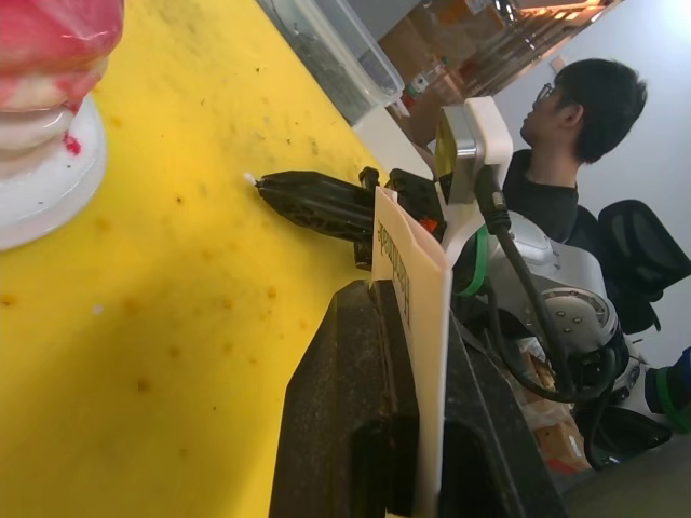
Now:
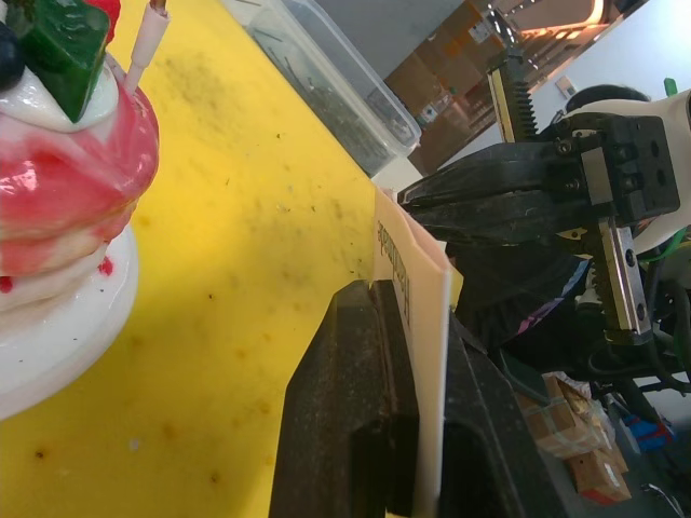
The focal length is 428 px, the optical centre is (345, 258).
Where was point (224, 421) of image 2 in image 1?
[186, 307]
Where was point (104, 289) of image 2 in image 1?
[70, 166]
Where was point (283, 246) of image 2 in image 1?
[256, 169]
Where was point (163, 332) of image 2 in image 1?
[130, 222]
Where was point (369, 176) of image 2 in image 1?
[350, 124]
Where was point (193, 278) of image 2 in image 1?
[163, 180]
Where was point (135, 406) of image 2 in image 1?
[99, 279]
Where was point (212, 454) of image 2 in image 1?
[173, 333]
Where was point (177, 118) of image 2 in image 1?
[153, 34]
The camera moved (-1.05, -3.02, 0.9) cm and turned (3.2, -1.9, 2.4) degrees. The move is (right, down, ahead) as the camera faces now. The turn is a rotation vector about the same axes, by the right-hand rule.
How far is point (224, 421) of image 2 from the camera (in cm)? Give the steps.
Match in image 1: (186, 307)
Lens distortion: small
Without the rotation = (186, 307) rotated by (-3.2, 1.9, -2.4) degrees = (203, 337)
Shift in y = 337 − 421 = -84 px
Pixels from centre = 337 − 258 = 79 px
Depth = (focal length × move down − pixels from centre × move ahead) / shift = (428 × (-3.02) − 79 × 0.9) / (-84) = (-1292.56 − 71.1) / (-84) = -1363.66 / (-84) = 16.2 cm
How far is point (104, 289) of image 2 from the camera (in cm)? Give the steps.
Match in image 1: (70, 166)
Lens distortion: small
Without the rotation = (70, 166) rotated by (-3.2, 1.9, -2.4) degrees = (89, 203)
Shift in y = 203 − 289 = -86 px
Pixels from centre = 203 − 258 = -55 px
Depth = (focal length × move down − pixels from centre × move ahead) / shift = (428 × (-3.02) − (-55) × 0.9) / (-86) = (-1292.56 − (-49.5)) / (-86) = -1243.06 / (-86) = 14.5 cm
